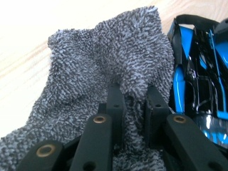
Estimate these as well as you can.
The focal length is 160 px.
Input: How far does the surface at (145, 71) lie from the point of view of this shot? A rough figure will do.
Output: 82mm
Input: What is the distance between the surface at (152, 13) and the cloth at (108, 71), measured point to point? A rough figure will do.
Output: 41mm
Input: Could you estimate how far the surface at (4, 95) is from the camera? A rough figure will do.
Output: 112mm
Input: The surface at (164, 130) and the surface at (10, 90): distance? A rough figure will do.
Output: 109mm
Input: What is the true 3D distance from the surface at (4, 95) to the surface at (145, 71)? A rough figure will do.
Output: 101mm
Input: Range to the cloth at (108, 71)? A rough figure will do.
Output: 96mm
